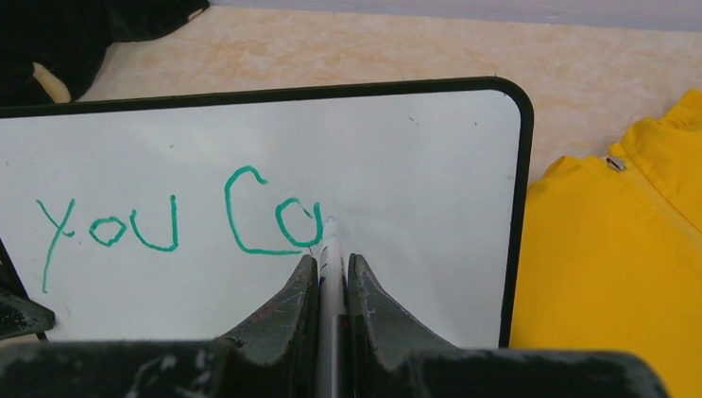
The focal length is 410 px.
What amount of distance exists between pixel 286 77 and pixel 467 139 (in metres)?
0.334

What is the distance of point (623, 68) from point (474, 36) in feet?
0.542

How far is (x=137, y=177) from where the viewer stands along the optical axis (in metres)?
0.214

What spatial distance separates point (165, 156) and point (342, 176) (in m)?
0.091

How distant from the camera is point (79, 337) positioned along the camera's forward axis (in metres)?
0.265

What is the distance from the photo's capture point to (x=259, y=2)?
0.556 metres

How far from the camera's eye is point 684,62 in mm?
447

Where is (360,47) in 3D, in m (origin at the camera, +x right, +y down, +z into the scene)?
(0.012, -0.183, 0.497)

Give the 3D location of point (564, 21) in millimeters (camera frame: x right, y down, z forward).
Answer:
(259, -215, 497)

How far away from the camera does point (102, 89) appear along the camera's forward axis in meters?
0.493

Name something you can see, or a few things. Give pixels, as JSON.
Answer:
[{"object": "white-barrelled marker", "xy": [329, 237]}]

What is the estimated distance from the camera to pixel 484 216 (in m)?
0.209

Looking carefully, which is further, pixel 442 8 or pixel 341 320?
pixel 442 8

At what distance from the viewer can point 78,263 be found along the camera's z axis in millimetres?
241

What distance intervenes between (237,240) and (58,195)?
0.103 metres

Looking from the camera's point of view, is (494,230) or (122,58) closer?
(494,230)

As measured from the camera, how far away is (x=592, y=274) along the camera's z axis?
0.280m

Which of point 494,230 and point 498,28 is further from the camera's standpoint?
point 498,28
